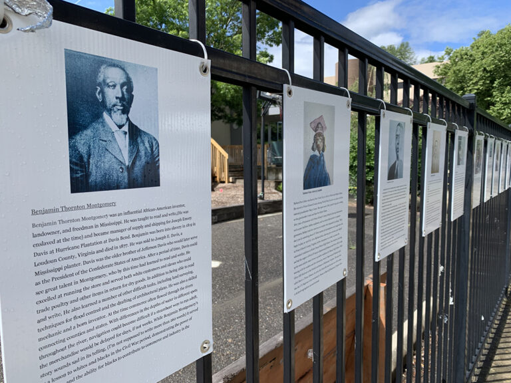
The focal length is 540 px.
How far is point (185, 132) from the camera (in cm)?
110.0
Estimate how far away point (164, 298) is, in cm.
109.1
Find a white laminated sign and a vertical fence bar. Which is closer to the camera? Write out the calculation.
White laminated sign: at (315, 193), depth ≈ 136.2 cm
Vertical fence bar: at (464, 257), depth ≈ 265.5 cm
Comparison: 136.2 < 265.5
Closer to the camera: white laminated sign
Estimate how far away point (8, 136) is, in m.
0.946
